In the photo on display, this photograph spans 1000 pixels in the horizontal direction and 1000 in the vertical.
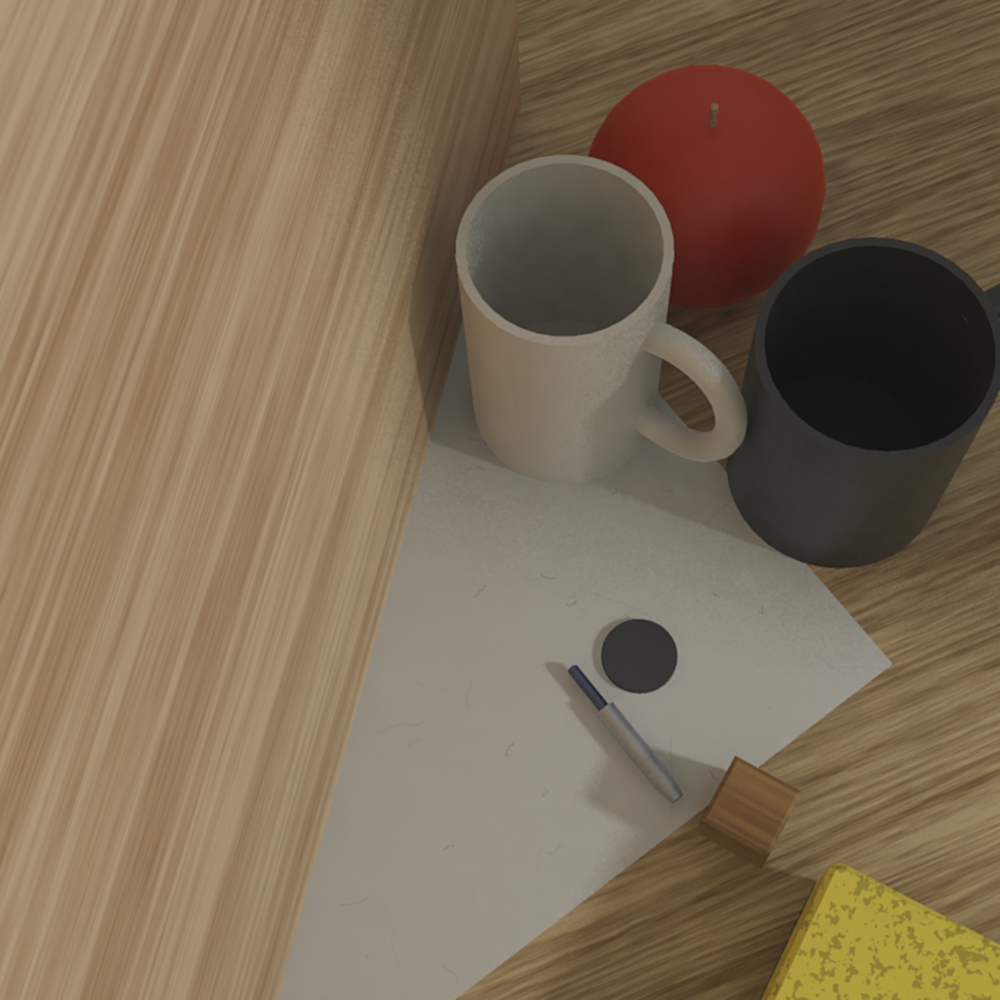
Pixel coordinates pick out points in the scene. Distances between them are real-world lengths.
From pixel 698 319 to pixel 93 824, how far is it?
35.9 centimetres

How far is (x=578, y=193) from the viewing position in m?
0.537

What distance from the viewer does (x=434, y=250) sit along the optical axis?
1.774 ft

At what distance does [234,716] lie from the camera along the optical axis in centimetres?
40.8

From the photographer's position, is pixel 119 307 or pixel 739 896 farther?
pixel 739 896

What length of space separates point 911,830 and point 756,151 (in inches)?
8.90

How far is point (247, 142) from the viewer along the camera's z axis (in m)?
0.327

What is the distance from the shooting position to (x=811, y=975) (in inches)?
19.60

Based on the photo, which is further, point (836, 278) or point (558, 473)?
point (558, 473)

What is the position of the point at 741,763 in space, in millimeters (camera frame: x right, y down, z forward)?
(76, 83, 536)

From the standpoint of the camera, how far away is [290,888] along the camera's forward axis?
520mm

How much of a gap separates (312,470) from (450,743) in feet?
0.524

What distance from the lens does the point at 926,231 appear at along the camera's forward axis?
2.069 ft

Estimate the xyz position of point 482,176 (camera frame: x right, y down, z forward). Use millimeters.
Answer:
(-6, -114, 602)

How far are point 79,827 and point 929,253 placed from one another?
1.061 feet

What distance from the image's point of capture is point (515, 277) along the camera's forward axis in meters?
0.578

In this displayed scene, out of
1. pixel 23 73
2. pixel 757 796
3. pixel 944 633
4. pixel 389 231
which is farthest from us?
pixel 944 633

